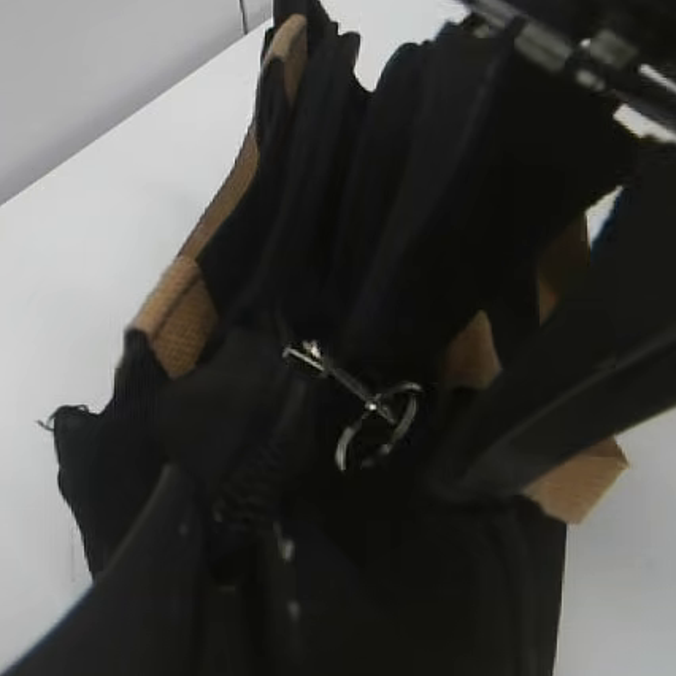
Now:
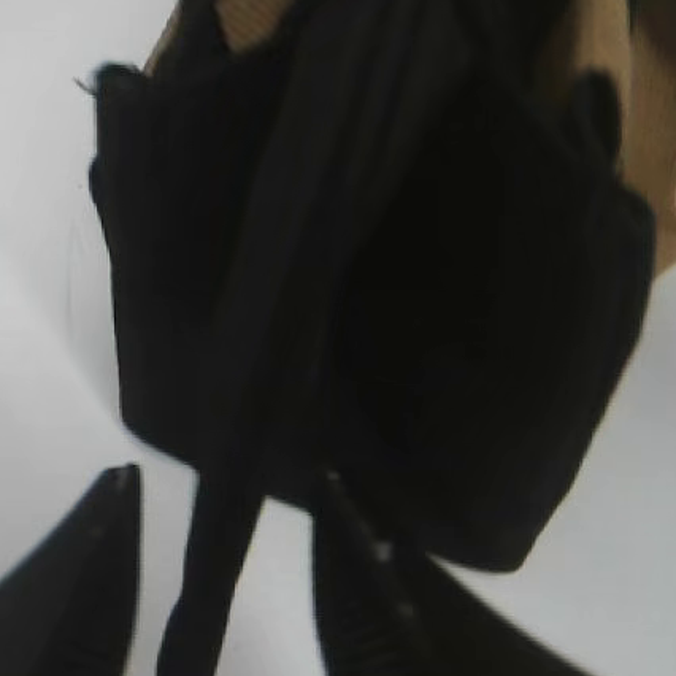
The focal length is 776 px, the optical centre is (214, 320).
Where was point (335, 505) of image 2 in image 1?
on the gripper
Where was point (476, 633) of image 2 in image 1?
on the gripper
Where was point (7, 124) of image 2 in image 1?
[11, 386]
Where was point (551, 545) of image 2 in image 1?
out of view
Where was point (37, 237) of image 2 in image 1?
[39, 488]
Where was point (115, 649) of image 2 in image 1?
on the gripper
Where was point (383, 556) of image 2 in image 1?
on the gripper
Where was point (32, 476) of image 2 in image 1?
out of view
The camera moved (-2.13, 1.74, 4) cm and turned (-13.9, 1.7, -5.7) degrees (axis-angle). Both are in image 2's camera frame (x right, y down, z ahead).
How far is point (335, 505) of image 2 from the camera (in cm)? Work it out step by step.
Match in image 1: it moves with the camera, so can't triangulate
Depth ≈ 10.5 cm
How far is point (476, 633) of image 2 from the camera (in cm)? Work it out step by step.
Match in image 1: it moves with the camera, so can't triangulate
Depth ≈ 7.4 cm
